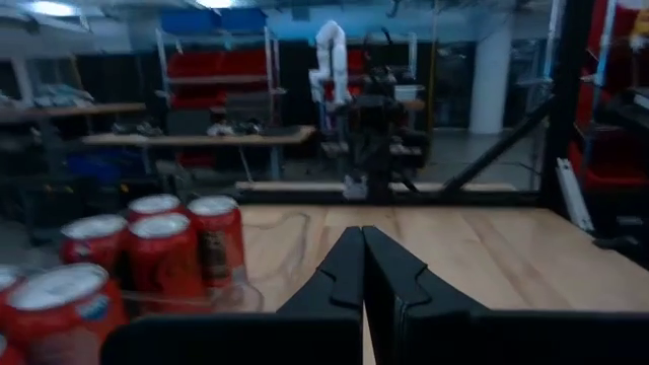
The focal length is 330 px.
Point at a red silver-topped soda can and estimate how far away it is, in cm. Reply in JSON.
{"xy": [95, 233], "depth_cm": 31.1}
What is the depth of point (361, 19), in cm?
414.8
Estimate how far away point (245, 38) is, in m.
3.62
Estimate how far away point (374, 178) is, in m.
0.74
